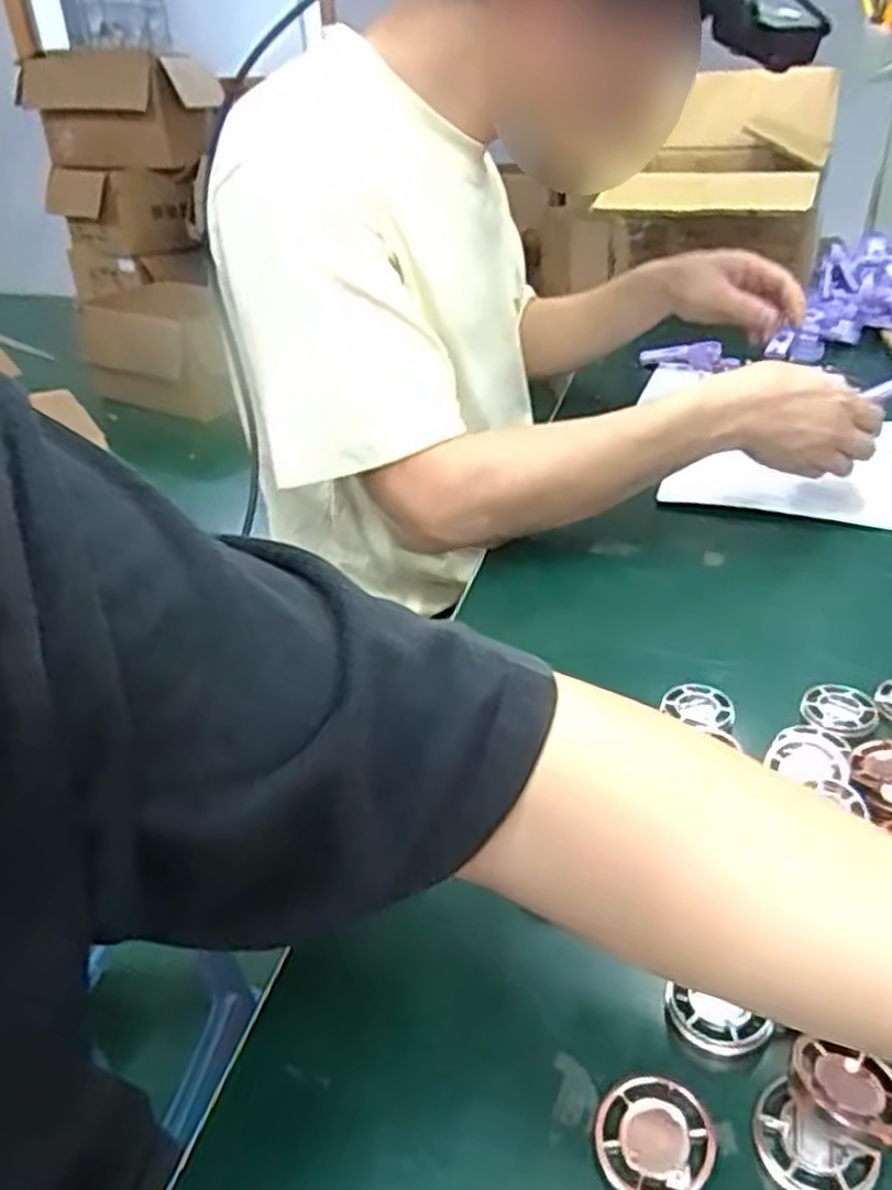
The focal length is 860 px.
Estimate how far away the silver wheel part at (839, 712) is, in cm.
47.3
